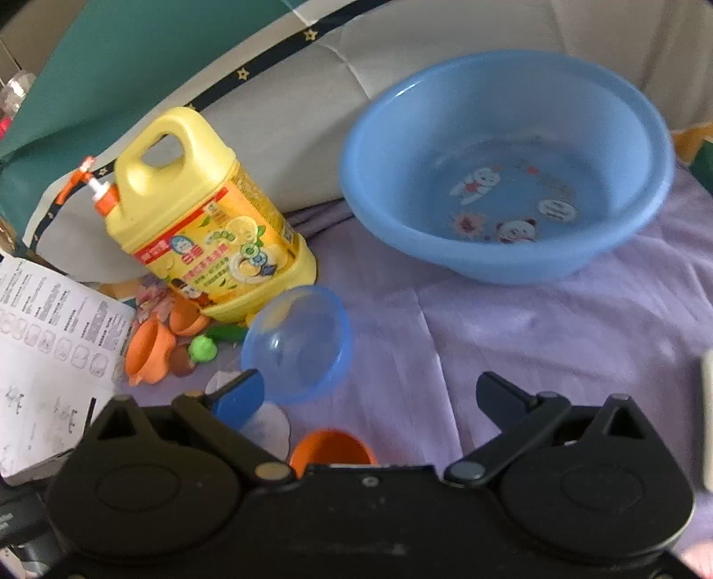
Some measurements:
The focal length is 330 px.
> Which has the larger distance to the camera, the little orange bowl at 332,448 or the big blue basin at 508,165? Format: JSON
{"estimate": "big blue basin"}
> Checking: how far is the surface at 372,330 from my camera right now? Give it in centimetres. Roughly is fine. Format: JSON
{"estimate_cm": 29}
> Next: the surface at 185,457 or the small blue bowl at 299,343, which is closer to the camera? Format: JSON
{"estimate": "surface at 185,457"}
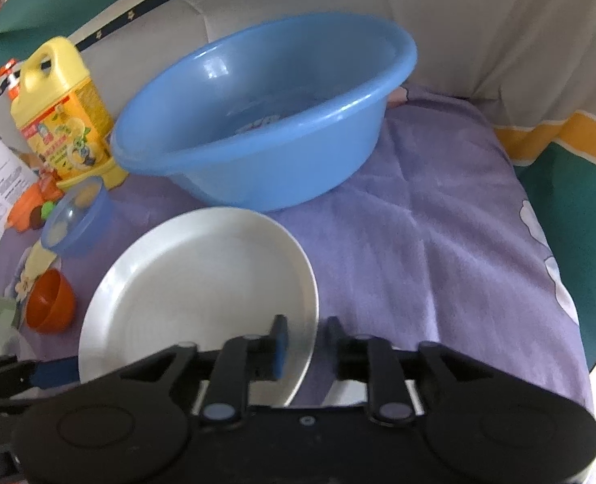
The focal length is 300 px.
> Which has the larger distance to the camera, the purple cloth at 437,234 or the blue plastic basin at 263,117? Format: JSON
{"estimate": "blue plastic basin"}
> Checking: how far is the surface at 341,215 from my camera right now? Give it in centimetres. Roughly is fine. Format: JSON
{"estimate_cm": 20}
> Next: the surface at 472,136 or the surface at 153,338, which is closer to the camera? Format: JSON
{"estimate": "surface at 153,338"}
